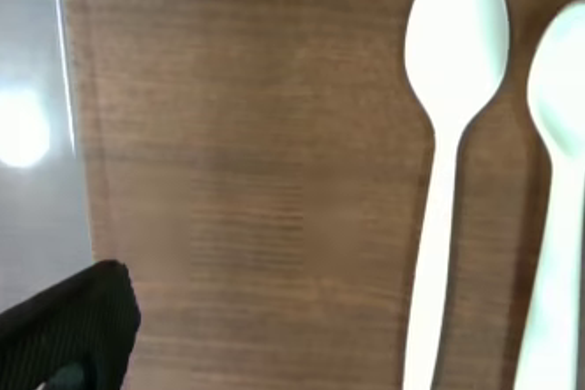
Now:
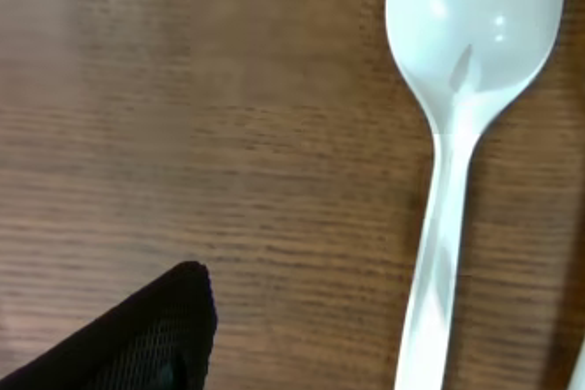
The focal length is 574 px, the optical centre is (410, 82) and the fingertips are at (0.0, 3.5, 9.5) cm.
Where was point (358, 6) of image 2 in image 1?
[386, 53]
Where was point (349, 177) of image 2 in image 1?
[378, 165]
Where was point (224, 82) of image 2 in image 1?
[301, 102]
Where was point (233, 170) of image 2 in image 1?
[301, 162]
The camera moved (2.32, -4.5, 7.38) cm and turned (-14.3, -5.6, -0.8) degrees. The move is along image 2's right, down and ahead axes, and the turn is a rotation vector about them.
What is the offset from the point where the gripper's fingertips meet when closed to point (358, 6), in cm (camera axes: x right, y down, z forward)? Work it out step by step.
In image 1: (386, 53)
Lens distortion: small
With the camera's turn undone = (386, 53) rotated by (14.3, 5.6, 0.8) degrees = (444, -96)
Disparity in y = -96 - 6 = -102 px
Pixels from centre = -96 - 82 = -178 px
Depth = (focal length * move down - pixels from centre * move ahead) / disparity = (574 * (-4.5) - (-178) * 7.38) / (-102) = (-2583 - (-1313.64)) / (-102) = -1269.36 / (-102) = 12.4 cm
Right of the camera = (x - centre x) * depth / focal length = (358 - 410) * 12.4 / 574 = -1.1 cm
Down from the camera = (y - centre y) * depth / focal length = (6 - 82) * 12.4 / 574 = -1.6 cm
Offset = (right, down, depth) - fingertips = (-1.1, -1.6, 12.4) - (0.0, 3.5, 9.5) = (-1.1, -5.1, 2.9) cm
Between the fingers? no
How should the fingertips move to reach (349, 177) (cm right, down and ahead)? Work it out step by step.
In image 1: (378, 165)
Lens distortion: small
With the camera's turn undone = (378, 165) rotated by (14.3, 5.6, 0.8) degrees = (434, 21)
Disparity in y = 21 - 177 = -156 px
Pixels from centre = 21 - 82 = -61 px
Depth = (focal length * move down - pixels from centre * move ahead) / disparity = (574 * (-4.5) - (-61) * 7.38) / (-156) = (-2583 - (-450.18)) / (-156) = -2132.82 / (-156) = 13.7 cm
Right of the camera = (x - centre x) * depth / focal length = (349 - 410) * 13.7 / 574 = -1.5 cm
Down from the camera = (y - centre y) * depth / focal length = (177 - 82) * 13.7 / 574 = 2.3 cm
Offset = (right, down, depth) - fingertips = (-1.5, 2.3, 13.7) - (0.0, 3.5, 9.5) = (-1.5, -1.2, 4.2) cm
Between the fingers? no
